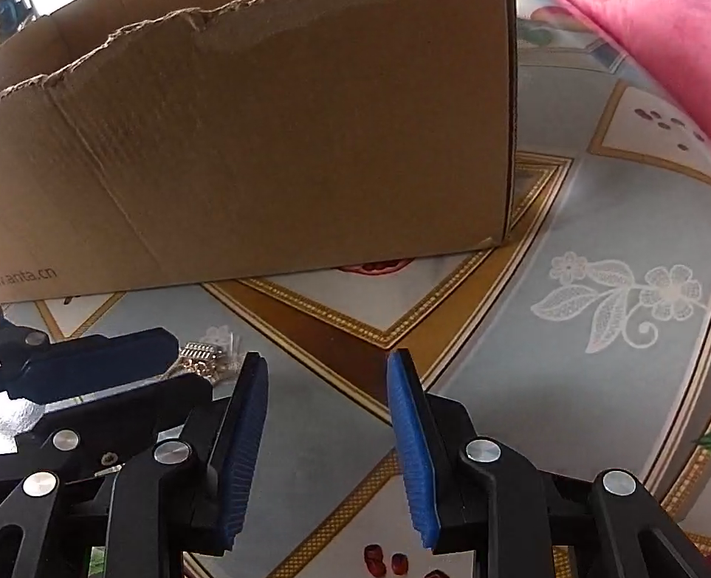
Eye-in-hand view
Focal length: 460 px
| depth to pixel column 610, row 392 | 11.8 cm |
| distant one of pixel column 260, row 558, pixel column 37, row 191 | Pixel column 37, row 191 |
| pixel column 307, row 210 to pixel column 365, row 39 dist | 6.4 cm |
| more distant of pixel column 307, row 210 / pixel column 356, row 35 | Pixel column 307, row 210 |
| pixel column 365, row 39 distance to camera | 10.2 cm |
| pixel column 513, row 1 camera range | 9.3 cm |
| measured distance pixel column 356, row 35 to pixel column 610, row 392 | 12.3 cm |
